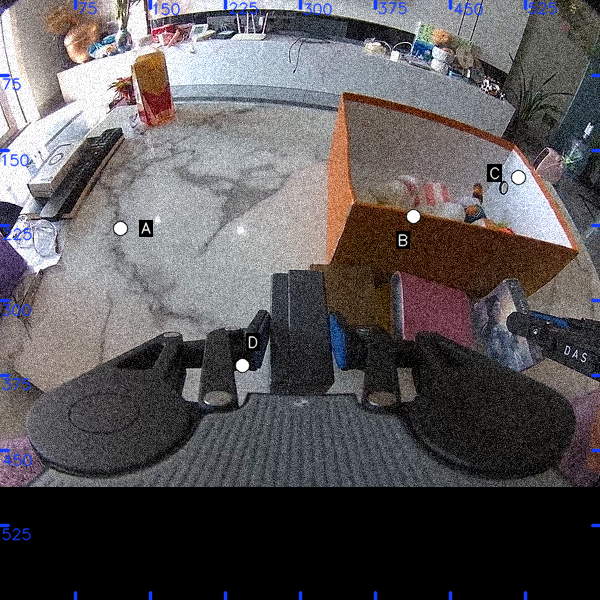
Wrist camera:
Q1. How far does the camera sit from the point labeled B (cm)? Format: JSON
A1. {"value_cm": 19.7}

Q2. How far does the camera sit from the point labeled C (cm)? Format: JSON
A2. {"value_cm": 32.6}

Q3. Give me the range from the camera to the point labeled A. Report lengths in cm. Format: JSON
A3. {"value_cm": 30.4}

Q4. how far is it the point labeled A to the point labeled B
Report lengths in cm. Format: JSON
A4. {"value_cm": 33.3}

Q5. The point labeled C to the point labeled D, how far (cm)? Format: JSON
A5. {"value_cm": 45.5}

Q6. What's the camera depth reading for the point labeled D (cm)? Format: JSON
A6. {"value_cm": 10.1}

